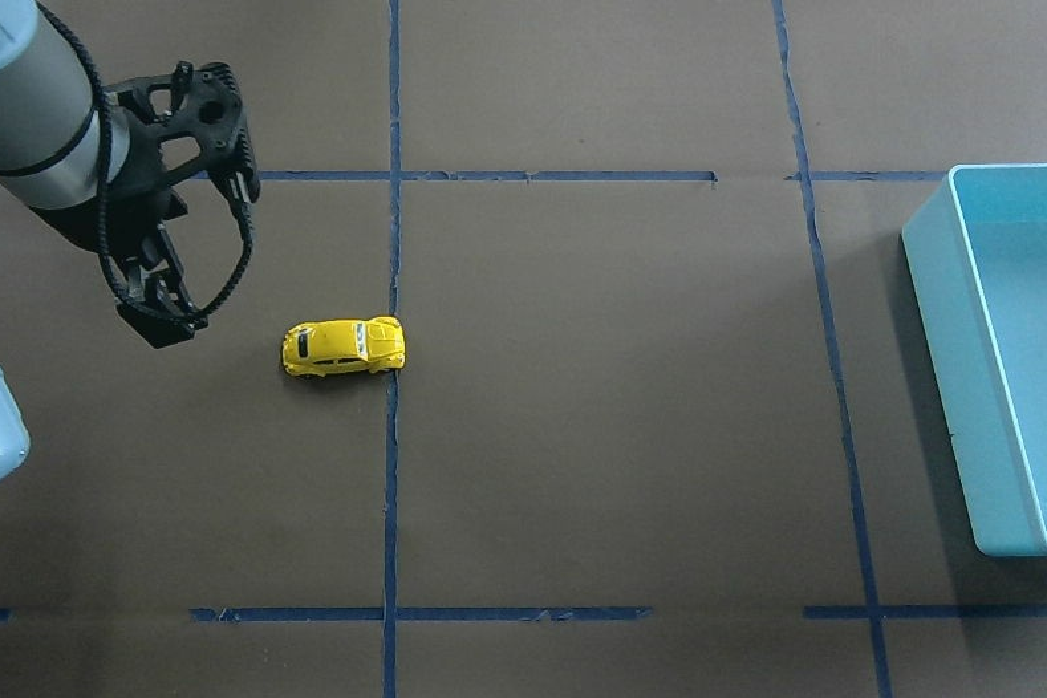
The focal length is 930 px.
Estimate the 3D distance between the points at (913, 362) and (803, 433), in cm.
12.5
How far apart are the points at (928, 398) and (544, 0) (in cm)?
53.3
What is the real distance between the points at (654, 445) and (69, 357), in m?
0.523
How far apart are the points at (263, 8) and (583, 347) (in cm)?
48.2
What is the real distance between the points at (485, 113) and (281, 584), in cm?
48.4
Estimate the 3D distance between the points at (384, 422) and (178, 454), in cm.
17.9
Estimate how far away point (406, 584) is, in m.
0.765
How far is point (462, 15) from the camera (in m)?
0.969
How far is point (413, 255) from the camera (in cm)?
86.9
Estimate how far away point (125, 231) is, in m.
0.545
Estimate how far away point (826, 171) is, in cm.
90.0
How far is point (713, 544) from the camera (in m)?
0.779
